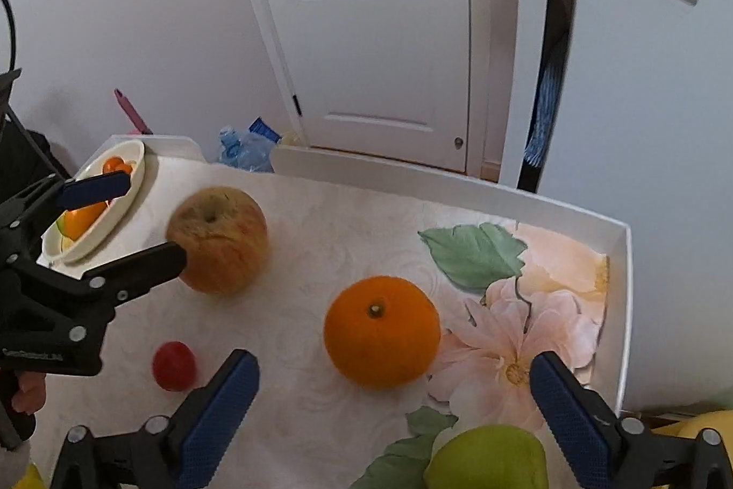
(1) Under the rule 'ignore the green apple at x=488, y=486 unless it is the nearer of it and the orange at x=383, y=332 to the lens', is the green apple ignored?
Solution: no
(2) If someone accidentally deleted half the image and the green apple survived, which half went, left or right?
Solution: left
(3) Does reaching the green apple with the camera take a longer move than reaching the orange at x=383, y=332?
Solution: no
